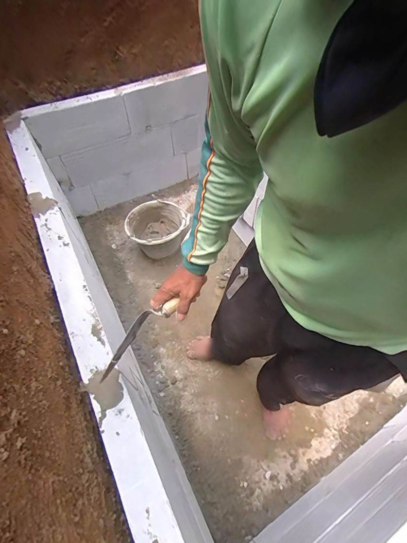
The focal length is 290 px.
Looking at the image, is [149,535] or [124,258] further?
[124,258]

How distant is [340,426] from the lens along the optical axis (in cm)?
106.8

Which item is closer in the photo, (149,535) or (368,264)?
(368,264)

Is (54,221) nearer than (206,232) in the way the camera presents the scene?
No

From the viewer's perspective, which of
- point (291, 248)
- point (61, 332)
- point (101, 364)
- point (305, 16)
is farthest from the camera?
point (61, 332)

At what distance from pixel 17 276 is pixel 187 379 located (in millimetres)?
796

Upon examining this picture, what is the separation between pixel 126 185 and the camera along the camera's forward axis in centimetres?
163.0

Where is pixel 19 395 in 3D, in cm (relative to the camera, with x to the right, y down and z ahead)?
(-27.5, 18.5, 42.8)

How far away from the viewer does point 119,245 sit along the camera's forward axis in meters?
1.562

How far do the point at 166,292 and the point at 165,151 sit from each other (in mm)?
1232

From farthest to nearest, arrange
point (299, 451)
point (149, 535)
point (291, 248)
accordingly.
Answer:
point (299, 451) > point (149, 535) > point (291, 248)

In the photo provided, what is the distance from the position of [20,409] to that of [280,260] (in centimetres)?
42.5

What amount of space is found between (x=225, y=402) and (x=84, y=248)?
0.852m

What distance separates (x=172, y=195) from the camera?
174.1 centimetres

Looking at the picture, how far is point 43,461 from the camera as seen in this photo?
0.412 m

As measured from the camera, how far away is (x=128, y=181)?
5.317ft

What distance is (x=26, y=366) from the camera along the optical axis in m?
0.482

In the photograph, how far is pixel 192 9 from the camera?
1345 millimetres

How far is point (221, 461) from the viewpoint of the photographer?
1.015 meters

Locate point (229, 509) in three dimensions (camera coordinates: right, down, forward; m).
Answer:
(0.084, 0.773, 0.933)

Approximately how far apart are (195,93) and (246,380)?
1.436 meters

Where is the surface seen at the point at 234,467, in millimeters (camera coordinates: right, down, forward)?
(108, 686, 1006)

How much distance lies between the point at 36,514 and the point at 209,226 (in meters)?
0.467
